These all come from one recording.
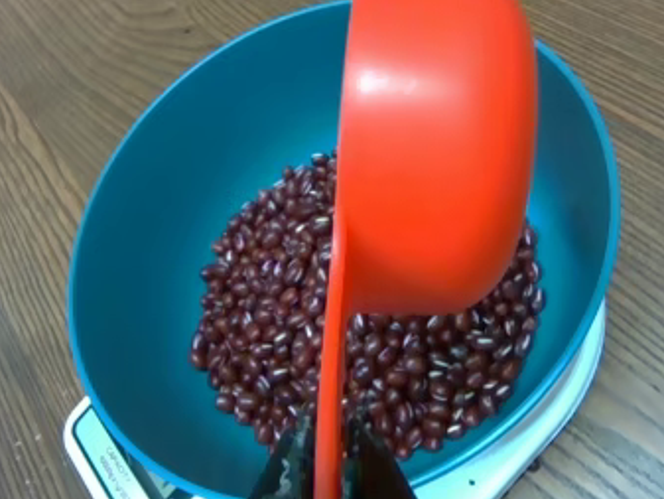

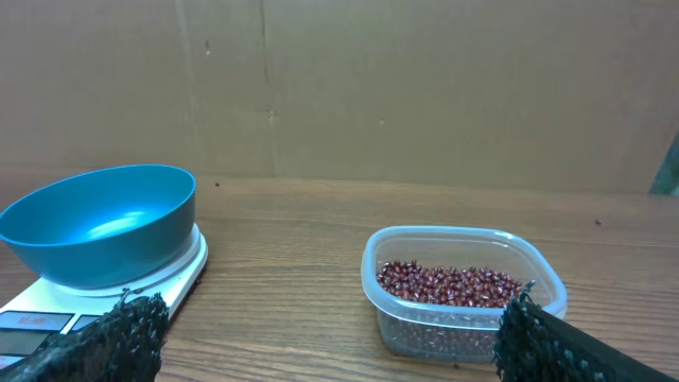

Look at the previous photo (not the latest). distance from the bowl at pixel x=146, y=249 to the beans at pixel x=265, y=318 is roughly 5.1 centimetres
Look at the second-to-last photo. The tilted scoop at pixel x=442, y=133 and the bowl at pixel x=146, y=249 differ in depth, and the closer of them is the tilted scoop.
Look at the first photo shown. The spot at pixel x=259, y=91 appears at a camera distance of 24.8 centimetres.
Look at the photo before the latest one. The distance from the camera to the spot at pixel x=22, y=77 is 45.1 centimetres.
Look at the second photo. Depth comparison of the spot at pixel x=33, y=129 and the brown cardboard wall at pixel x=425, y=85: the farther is the spot at pixel x=33, y=129.
